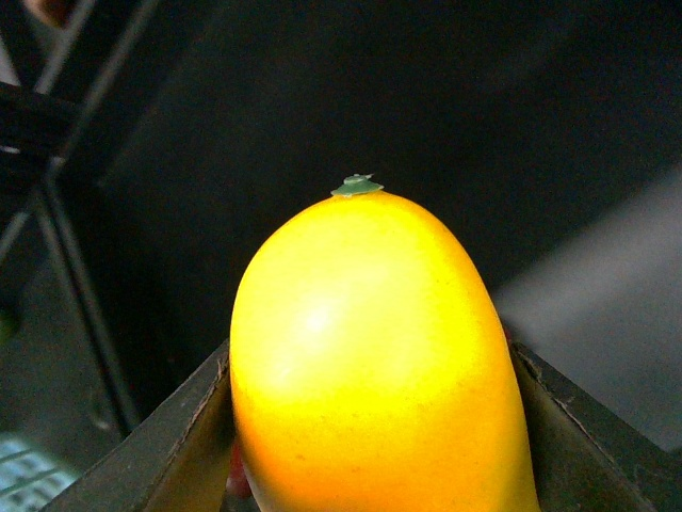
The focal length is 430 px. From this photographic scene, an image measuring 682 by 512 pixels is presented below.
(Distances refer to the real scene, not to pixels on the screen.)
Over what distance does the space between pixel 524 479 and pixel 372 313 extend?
43mm

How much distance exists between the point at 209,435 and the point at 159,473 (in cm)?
1.2

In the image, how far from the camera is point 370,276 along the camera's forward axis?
0.074 m

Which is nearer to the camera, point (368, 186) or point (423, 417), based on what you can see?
point (423, 417)

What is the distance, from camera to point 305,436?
0.070m

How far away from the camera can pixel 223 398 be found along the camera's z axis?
77mm

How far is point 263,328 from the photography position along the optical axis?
0.077 m

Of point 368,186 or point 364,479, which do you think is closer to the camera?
point 364,479

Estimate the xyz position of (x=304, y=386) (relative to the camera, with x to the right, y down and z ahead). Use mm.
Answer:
(-6, 21, 70)

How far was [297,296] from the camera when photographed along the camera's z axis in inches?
2.97

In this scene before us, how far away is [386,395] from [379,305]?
15 millimetres

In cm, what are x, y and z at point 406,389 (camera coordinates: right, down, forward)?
(1.0, 2.1, 6.8)

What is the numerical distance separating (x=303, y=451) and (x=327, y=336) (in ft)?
0.064

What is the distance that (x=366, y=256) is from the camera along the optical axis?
7.5 centimetres

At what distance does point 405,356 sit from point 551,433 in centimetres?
3.2

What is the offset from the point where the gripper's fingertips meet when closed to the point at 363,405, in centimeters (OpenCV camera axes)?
(-0.4, 0.1, -3.2)

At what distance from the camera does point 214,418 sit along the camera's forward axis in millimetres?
74

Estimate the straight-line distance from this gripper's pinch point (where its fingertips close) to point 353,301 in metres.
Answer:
0.033

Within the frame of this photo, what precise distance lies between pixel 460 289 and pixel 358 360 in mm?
23

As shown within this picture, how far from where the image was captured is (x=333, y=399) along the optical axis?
6.9 centimetres

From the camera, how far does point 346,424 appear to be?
68 millimetres

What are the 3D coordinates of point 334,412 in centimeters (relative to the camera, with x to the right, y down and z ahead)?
(-0.1, 2.4, 6.9)

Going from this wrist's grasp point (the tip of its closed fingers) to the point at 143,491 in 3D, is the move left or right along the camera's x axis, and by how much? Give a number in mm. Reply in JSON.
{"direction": "left", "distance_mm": 35}
